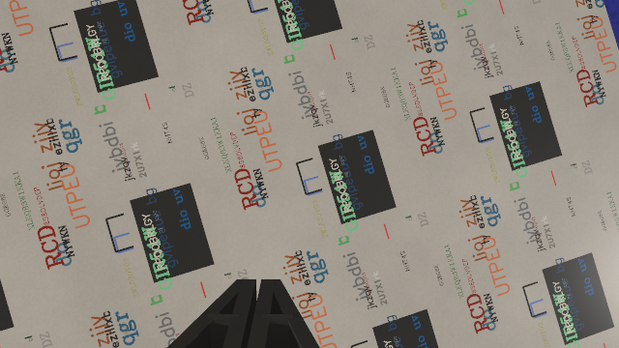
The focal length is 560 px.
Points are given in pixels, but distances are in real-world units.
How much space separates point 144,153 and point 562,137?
15.2cm

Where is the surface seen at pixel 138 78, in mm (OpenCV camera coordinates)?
(-58, -33, 191)

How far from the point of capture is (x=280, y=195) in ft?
0.641

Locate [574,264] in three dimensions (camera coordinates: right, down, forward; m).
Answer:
(0.098, 0.034, 0.208)

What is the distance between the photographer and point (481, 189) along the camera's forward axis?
0.205 meters

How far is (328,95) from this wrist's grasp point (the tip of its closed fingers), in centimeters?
10.3

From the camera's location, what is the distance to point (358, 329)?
7.74 inches

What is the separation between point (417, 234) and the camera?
0.201 metres

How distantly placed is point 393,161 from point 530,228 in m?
0.057

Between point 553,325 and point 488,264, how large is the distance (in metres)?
0.033

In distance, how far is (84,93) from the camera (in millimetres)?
189

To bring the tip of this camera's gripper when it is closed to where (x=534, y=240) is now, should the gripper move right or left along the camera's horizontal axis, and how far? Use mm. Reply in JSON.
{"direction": "right", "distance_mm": 93}

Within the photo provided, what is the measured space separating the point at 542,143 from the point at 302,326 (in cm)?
15.0

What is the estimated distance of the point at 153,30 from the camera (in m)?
0.193

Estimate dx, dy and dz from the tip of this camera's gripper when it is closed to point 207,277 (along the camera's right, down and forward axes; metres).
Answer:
(-0.025, 0.008, 0.076)

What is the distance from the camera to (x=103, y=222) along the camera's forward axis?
0.187 metres

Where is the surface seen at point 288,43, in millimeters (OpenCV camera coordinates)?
(-7, -46, 198)

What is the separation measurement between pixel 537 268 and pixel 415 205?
0.052 m

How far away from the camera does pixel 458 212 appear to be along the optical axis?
0.668 feet

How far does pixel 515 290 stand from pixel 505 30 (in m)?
0.096

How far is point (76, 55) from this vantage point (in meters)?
0.189
